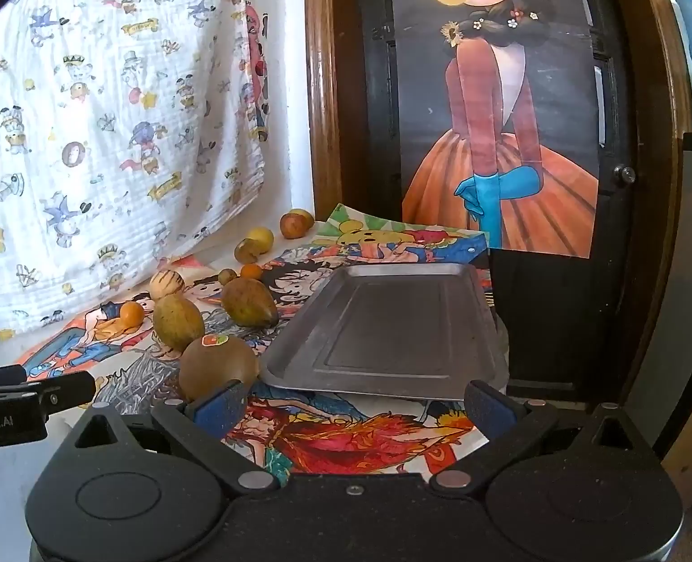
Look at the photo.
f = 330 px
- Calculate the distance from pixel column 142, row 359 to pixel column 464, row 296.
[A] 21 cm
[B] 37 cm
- B
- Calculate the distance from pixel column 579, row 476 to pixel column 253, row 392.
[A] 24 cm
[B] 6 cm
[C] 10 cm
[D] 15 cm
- A
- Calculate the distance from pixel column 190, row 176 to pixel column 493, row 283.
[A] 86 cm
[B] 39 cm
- A
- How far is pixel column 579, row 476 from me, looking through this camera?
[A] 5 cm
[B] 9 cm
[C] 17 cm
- A
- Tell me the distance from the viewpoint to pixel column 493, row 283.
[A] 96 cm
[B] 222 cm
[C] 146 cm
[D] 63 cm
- A
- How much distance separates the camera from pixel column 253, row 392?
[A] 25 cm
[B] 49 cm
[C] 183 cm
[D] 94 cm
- A
